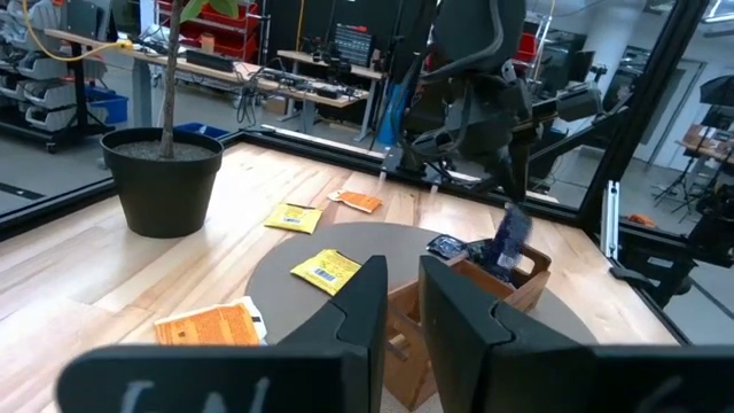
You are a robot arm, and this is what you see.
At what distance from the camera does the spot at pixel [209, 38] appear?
263 cm
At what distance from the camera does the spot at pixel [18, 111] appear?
248 cm
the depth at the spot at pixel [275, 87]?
200 cm
